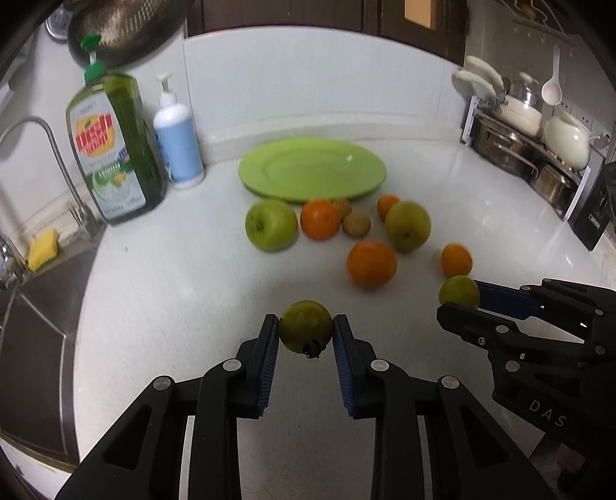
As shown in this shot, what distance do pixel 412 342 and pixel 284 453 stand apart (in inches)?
4.95

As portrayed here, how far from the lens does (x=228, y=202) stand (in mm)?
296

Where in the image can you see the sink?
(27,308)

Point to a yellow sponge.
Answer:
[42,254]

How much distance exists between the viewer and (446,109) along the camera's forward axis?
473 mm

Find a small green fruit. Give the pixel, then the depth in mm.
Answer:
(305,325), 109 mm

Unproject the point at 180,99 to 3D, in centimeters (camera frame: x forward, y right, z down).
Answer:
(28.6, -20.8, -27.1)

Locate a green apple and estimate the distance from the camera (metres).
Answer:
[272,224], 0.204 metres

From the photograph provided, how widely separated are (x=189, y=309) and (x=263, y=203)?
0.385 feet

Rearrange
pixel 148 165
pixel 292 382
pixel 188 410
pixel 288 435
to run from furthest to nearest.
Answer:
1. pixel 148 165
2. pixel 292 382
3. pixel 288 435
4. pixel 188 410

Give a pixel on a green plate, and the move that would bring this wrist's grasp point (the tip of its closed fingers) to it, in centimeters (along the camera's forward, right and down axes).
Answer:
[312,173], offset (20.5, 1.1, -16.5)

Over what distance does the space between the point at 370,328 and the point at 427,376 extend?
62 millimetres

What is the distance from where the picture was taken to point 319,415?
13.3 cm

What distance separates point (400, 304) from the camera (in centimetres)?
19.0

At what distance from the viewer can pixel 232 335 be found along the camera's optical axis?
0.173m

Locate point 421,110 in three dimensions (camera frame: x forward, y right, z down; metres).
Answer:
(0.461, 0.299, -0.384)

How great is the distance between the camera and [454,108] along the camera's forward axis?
0.475m

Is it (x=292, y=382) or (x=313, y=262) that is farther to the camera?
(x=313, y=262)

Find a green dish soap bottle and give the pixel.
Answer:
(112, 154)

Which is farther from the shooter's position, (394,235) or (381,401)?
(394,235)

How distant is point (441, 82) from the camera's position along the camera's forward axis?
40.3cm

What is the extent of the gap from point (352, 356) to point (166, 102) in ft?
1.176

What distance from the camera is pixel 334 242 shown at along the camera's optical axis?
9.50 inches
